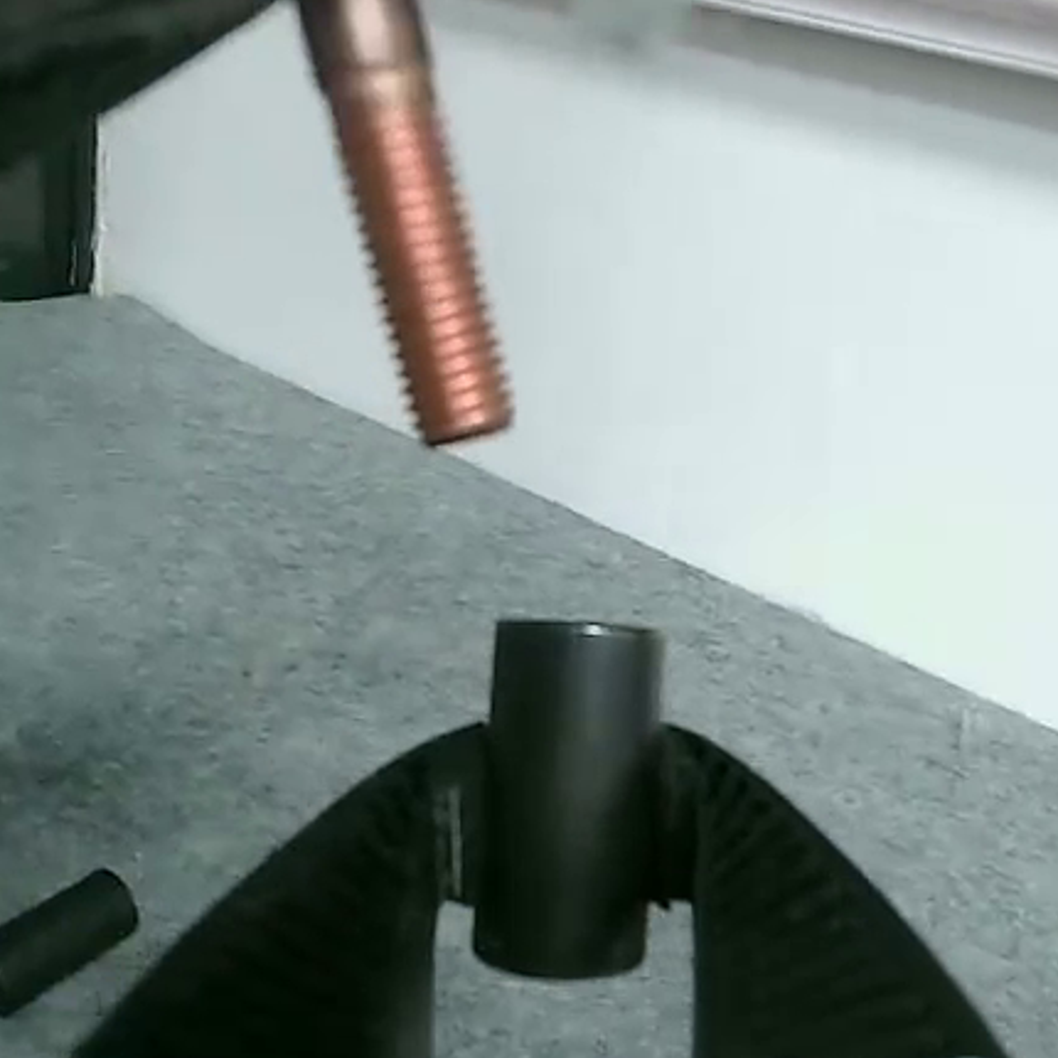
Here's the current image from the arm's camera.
Could you tell me how long the sleeve at (576, 719) is in the real world (cm)? Number only.
3.4
How wide is the sleeve at (576, 719) from the gripper's point of view (cm)? Number only.
1.7
Tell me how far into the scene the sleeve at (576, 719) sits, measured from the camera. Answer in cm. Number only.
10.3
